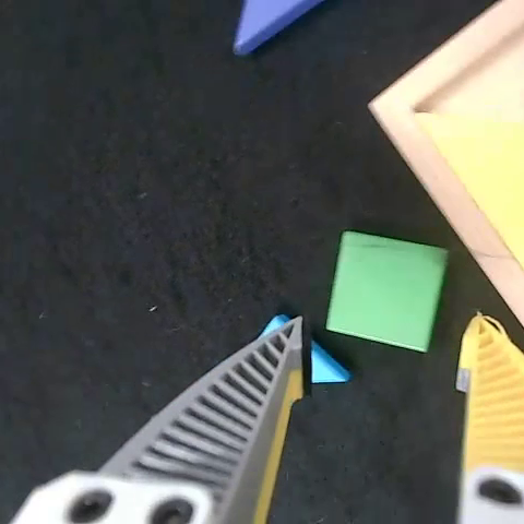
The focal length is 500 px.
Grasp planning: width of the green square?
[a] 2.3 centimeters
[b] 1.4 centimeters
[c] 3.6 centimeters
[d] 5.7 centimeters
[c] 3.6 centimeters
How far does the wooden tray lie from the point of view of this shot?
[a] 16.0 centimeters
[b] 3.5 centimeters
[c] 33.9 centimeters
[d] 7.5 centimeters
[a] 16.0 centimeters
